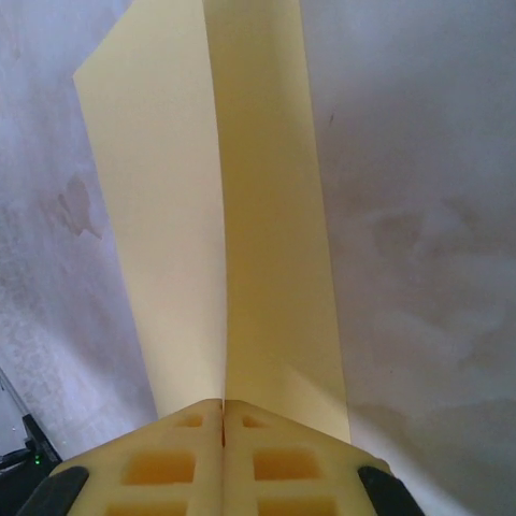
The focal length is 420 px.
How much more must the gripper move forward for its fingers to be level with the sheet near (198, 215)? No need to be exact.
Around 4 cm forward.
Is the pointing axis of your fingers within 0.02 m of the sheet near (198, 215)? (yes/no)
No.
